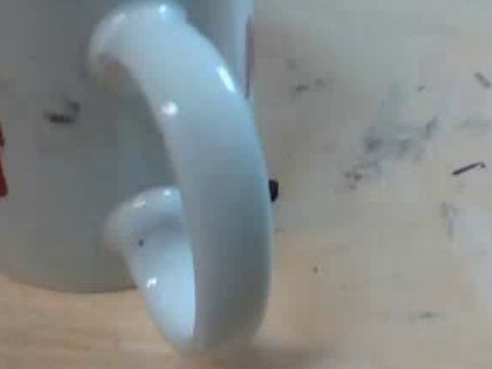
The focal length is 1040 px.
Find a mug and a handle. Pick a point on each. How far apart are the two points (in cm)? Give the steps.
Mug: pixel (33, 69), depth ≈ 19.7 cm
Handle: pixel (205, 188), depth ≈ 18.3 cm
Offset in the image plane ≈ 4.1 cm
Depth offset = 19.7 − 18.3 = 1.4 cm
Distance = √(offset in the image plane² + depth offset²) = √(4.1² + 1.4²) = 4.3 cm
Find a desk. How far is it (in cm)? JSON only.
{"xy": [479, 188], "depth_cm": 27.9}
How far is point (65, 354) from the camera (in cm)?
24.2
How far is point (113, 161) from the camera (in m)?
0.217
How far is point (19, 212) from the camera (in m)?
0.232
